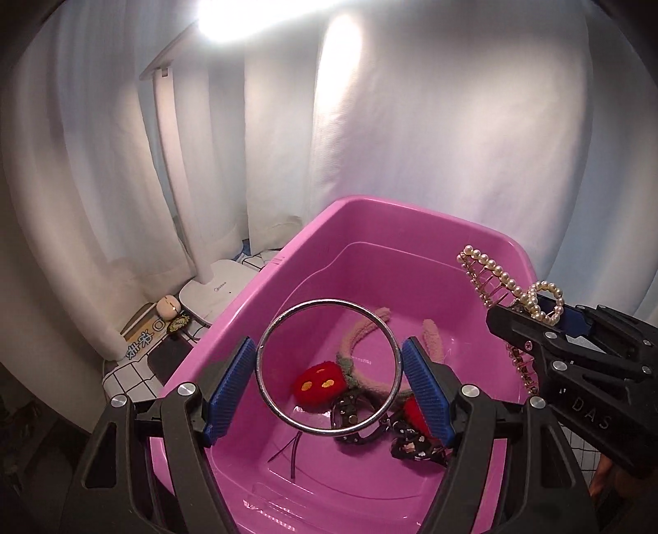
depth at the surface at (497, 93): 18.1 centimeters
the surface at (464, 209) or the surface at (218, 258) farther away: The surface at (218, 258)
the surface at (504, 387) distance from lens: 18.6 centimeters
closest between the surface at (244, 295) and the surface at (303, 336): The surface at (244, 295)
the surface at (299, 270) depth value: 24.3 centimeters
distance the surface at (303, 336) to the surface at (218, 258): 31.1 centimeters
